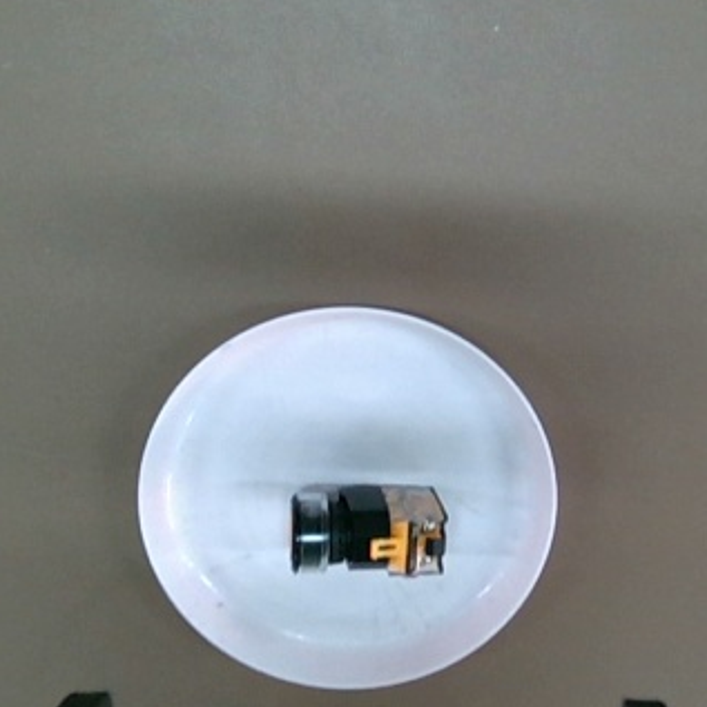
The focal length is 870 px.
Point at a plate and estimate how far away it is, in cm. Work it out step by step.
Location: (328, 393)
Edges: (139, 498), (556, 498)
Size in the image = 556 - 139 = 417 px
Real size ≈ 18.5 cm
Depth = focal length × real size / size in the image = 870 × 18.5 / 417 = 38.6 cm
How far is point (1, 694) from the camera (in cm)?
42.3
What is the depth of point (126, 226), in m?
0.360
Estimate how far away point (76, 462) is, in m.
0.390
